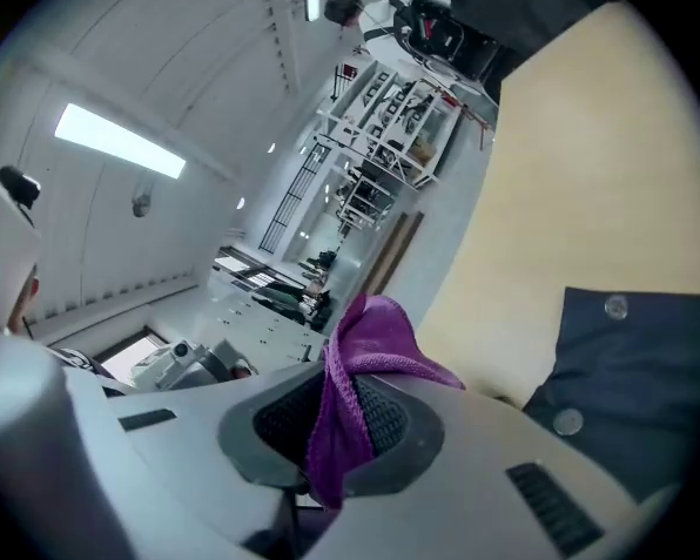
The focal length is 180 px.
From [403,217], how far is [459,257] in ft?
8.56

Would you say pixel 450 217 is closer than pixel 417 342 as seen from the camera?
No

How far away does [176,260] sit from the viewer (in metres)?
2.03

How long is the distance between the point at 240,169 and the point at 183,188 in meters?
1.06

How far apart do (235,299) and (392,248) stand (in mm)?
2458

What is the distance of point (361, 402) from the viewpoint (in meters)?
0.09

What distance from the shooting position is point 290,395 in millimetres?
69

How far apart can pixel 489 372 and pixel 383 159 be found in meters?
3.32

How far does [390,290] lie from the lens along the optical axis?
2285mm

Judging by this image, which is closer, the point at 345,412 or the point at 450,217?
the point at 345,412

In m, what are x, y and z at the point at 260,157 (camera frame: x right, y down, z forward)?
(-1.548, -2.160, 2.533)

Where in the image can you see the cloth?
[365,349]

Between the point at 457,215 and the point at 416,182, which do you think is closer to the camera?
the point at 457,215

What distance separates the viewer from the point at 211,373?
4.21 inches

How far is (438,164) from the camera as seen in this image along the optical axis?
97.47 inches

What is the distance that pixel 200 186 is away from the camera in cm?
176.7

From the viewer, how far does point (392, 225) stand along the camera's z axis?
2.74 metres

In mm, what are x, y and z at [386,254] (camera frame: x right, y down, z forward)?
(560, -391, 2654)
